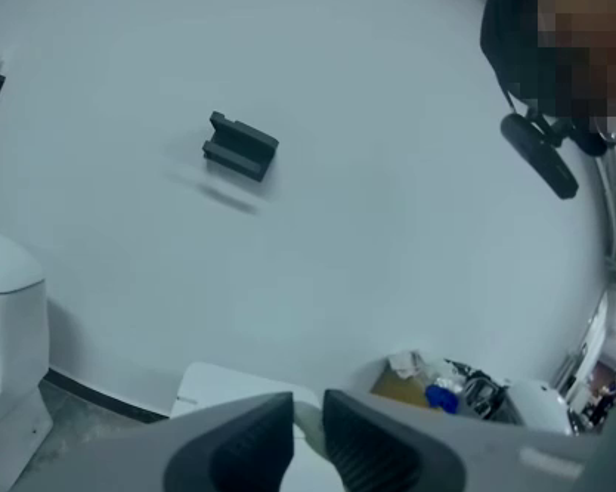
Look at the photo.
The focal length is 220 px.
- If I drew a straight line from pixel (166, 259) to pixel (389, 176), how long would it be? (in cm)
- 71.3 centimeters
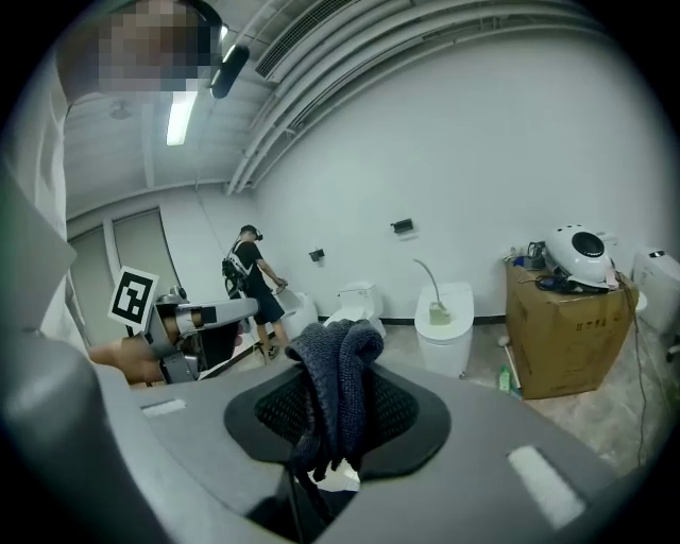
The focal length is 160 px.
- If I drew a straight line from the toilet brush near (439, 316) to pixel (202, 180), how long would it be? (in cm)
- 322.2 centimeters
